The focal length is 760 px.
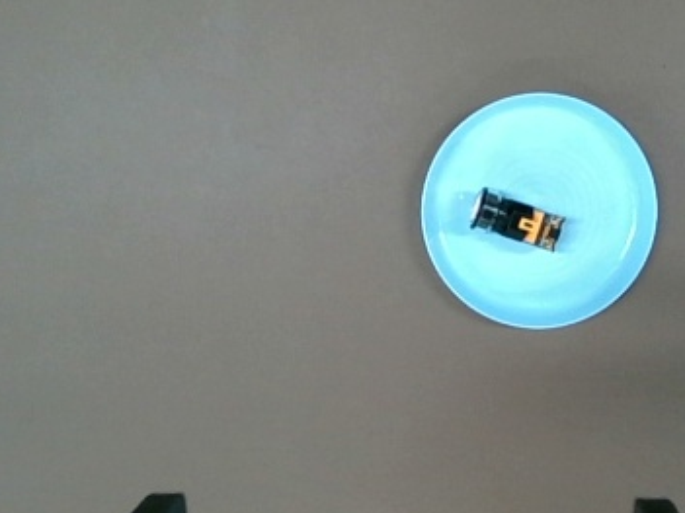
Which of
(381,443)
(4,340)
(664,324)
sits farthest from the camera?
(4,340)

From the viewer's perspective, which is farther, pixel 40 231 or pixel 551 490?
pixel 40 231

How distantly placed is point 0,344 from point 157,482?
174 millimetres

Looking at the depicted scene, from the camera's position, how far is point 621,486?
0.606 meters

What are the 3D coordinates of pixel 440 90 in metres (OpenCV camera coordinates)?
(0.079, -0.134, 0.604)

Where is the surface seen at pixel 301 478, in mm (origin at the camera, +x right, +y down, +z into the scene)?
(-33, 187, 648)

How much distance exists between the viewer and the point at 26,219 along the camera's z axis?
2.181 feet

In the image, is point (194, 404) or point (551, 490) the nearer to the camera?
point (551, 490)

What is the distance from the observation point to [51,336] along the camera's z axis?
0.670 m

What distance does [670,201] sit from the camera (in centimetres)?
58.2

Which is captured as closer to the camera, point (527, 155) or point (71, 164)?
point (527, 155)

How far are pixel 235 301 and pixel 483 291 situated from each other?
204 millimetres

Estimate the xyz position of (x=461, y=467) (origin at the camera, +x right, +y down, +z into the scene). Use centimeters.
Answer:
(10.0, 17.6, 62.6)

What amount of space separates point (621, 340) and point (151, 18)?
46.3 cm

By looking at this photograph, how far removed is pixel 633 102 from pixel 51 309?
1.665 ft

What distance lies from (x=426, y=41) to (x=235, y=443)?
1.206ft

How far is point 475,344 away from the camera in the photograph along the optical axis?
61.6 cm

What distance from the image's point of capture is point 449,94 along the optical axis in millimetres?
603

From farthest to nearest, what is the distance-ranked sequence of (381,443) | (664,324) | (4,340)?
(4,340) > (381,443) > (664,324)

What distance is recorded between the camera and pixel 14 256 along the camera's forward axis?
669mm

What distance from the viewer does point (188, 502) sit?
66.4cm

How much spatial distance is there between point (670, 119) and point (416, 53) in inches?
8.33

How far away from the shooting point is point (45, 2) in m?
0.647
